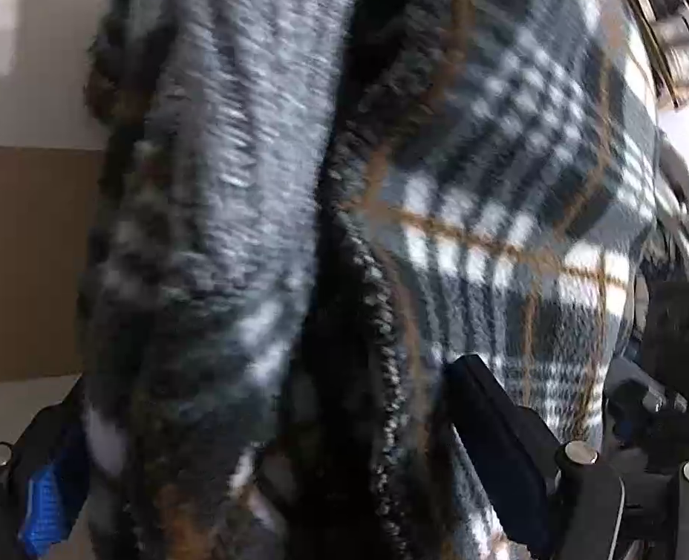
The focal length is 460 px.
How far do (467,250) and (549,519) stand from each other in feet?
0.20

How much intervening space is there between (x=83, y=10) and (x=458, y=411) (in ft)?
0.48

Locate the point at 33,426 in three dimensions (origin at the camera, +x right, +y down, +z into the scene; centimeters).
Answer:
(-5.8, 3.0, 7.0)

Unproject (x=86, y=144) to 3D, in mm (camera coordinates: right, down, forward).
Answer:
(-67, -35, 103)

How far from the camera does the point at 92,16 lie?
103 mm

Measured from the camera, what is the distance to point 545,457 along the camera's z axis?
0.249ft

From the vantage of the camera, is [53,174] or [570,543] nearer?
[570,543]

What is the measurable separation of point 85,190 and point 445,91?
9.0 centimetres

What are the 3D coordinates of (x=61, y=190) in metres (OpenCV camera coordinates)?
(-0.071, -0.022, 0.098)

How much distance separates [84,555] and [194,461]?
0.07 m

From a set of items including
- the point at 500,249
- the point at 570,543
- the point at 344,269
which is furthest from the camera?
the point at 500,249

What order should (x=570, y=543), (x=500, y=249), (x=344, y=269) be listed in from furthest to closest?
(x=500, y=249) → (x=344, y=269) → (x=570, y=543)

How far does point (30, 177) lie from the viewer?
9.2cm

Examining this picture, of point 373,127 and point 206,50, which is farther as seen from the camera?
point 373,127

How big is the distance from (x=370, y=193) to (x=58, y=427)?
0.07 meters

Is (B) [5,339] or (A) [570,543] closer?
(A) [570,543]

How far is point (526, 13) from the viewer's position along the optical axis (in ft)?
0.28

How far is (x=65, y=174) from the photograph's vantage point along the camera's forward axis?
0.10 metres

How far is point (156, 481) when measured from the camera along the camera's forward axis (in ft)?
0.21

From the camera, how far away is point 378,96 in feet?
0.28

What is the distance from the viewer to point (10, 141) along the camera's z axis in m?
0.09

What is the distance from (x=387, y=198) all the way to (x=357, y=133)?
0.047 ft

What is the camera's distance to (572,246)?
13.4 cm
